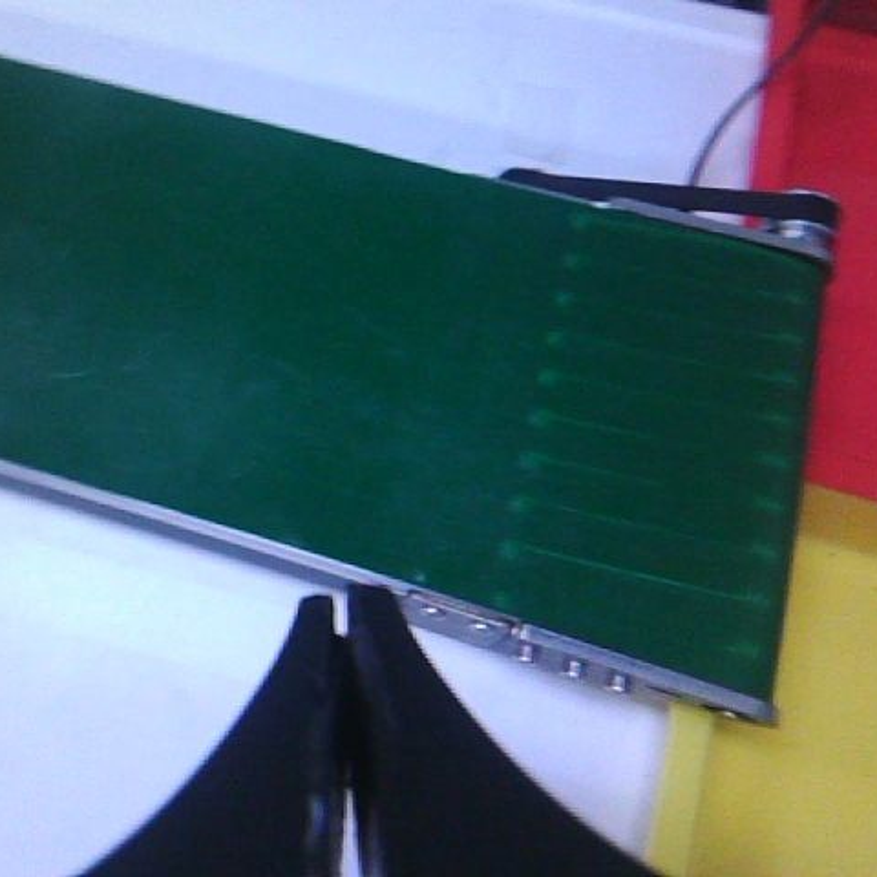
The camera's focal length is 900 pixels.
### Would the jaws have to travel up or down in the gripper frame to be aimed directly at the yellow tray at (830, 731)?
down

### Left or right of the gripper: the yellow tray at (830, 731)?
right

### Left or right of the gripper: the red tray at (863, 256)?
right

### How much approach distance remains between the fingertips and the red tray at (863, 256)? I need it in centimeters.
28.9 centimeters

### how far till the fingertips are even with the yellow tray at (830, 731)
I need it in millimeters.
170 millimeters

